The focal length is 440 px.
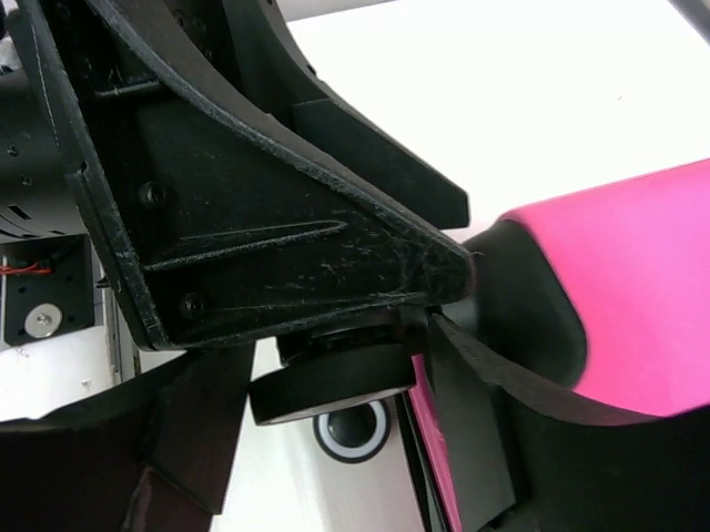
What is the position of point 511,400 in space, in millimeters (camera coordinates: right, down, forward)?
(28, 24, 76)

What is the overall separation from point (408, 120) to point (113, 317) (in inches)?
13.45

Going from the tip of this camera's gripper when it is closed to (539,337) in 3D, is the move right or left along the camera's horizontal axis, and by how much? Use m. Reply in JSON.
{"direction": "right", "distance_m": 0.070}

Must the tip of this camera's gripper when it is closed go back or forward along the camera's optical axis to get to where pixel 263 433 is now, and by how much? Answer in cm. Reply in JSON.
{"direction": "forward", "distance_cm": 18.0}

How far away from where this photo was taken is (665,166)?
0.436m

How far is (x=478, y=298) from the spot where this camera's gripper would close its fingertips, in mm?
60

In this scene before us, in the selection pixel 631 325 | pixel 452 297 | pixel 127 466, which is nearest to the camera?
pixel 127 466

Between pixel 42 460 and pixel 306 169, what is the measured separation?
7.4cm

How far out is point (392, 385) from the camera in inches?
4.90

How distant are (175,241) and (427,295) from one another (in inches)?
2.54

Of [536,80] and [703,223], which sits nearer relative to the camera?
[703,223]

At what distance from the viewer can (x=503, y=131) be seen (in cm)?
45.4

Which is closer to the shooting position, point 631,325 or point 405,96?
point 631,325

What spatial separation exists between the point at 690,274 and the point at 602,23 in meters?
0.508

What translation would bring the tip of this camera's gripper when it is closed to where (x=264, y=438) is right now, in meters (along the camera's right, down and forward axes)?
(-0.062, 0.110, 0.178)

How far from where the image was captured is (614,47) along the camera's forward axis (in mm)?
507

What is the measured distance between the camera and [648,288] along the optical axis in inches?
6.09

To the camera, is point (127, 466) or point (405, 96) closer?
point (127, 466)

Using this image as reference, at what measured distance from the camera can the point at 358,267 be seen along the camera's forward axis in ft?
0.366

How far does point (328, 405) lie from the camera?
0.407 feet

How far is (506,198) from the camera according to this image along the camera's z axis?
0.418 metres

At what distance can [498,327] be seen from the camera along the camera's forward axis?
0.163 meters

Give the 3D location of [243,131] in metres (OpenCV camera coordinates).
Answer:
(-0.024, -0.030, 0.097)

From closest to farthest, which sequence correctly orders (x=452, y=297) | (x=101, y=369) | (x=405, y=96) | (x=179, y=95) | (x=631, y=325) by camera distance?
1. (x=179, y=95)
2. (x=452, y=297)
3. (x=631, y=325)
4. (x=101, y=369)
5. (x=405, y=96)

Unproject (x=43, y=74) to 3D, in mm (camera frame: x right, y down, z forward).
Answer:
(-67, -42, 94)

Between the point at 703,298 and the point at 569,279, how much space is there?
49 millimetres

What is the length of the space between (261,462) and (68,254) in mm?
262
